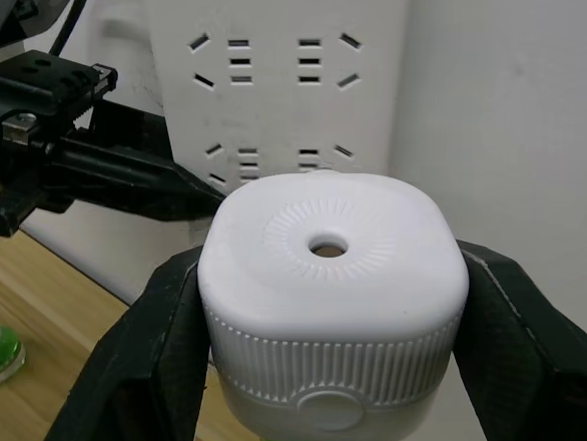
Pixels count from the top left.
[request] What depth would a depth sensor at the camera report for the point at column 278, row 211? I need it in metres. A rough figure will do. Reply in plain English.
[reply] From the lens, the point at column 278, row 211 is about 0.09 metres away.
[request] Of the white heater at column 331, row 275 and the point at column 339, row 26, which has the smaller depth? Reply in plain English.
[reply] Of the white heater at column 331, row 275 and the point at column 339, row 26, the camera is closer to the white heater at column 331, row 275.
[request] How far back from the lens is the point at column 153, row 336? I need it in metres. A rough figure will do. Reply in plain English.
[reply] The distance between the lens and the point at column 153, row 336 is 0.06 metres.
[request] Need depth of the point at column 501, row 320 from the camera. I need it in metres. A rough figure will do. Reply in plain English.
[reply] The range from the camera to the point at column 501, row 320 is 0.07 metres.
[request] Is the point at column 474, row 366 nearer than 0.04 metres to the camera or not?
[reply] No.
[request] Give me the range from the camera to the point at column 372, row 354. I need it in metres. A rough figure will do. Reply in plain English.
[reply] The distance between the lens and the point at column 372, row 354 is 0.07 metres.
